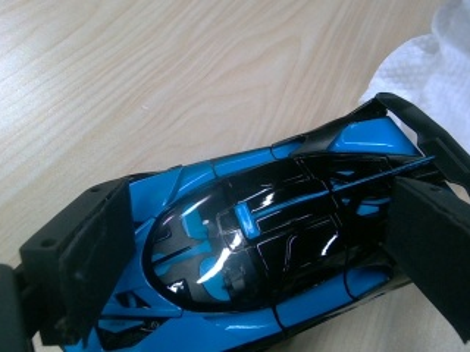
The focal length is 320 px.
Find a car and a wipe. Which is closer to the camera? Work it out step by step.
Car: at (260, 257), depth ≈ 8.1 cm
Wipe: at (453, 69), depth ≈ 14.9 cm
Depths: 8.1 < 14.9
Closer to the camera: car
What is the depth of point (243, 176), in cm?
9.3
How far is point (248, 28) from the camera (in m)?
0.21
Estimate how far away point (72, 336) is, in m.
0.06
